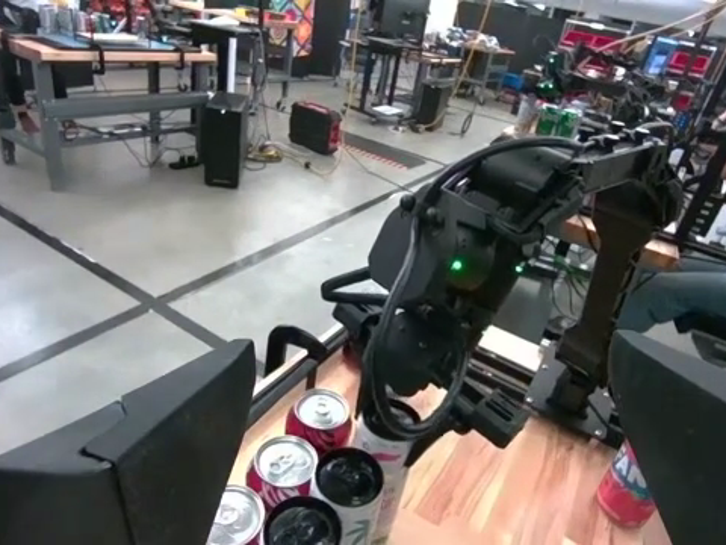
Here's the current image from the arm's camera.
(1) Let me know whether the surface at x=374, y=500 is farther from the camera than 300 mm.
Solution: yep
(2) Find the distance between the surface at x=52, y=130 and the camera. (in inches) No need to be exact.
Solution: about 119 in
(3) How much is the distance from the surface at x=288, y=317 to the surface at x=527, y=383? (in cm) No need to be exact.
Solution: about 168 cm
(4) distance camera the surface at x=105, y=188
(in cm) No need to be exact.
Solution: about 330 cm
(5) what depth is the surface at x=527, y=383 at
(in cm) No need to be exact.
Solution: about 82 cm
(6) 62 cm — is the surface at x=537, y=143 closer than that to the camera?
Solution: yep
